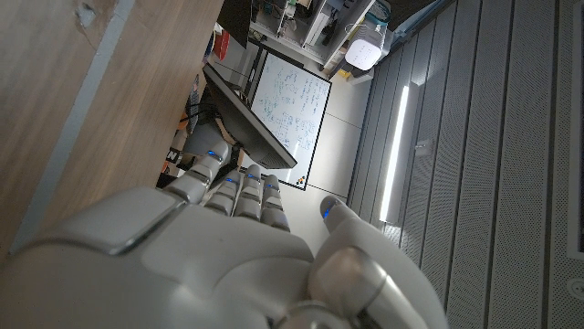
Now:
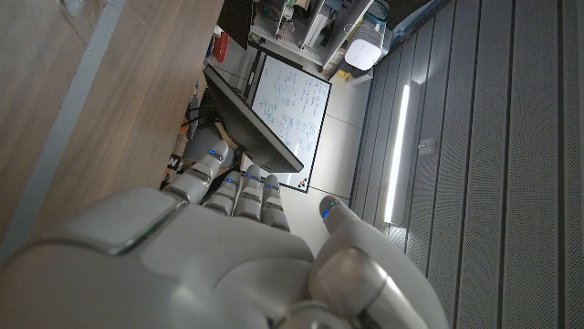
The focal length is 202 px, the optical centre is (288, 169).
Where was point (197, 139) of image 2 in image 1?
[196, 134]
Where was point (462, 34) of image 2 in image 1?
[461, 36]
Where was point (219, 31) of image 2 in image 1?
[220, 29]
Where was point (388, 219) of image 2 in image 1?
[383, 218]
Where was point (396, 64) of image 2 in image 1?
[396, 65]
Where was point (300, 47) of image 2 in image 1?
[301, 45]
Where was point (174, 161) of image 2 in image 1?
[173, 154]
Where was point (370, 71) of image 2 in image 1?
[371, 71]
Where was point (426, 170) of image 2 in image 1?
[422, 171]
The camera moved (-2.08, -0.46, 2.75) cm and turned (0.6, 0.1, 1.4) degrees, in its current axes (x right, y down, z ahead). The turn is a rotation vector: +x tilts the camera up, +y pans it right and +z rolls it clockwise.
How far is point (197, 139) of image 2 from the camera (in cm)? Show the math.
Same point in image 1: (196, 134)
Lens distortion: small
Without the rotation = (196, 134) rotated by (-0.6, -0.1, -1.4) degrees = (195, 138)
Shift in x = 195 − 197 = -2 px, too small to triangulate
Estimated depth ≈ 150.9 cm
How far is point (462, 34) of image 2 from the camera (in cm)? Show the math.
Same point in image 1: (461, 36)
Lens distortion: small, but non-square pixels can throw off triangulation
Estimated depth ≈ 169.3 cm
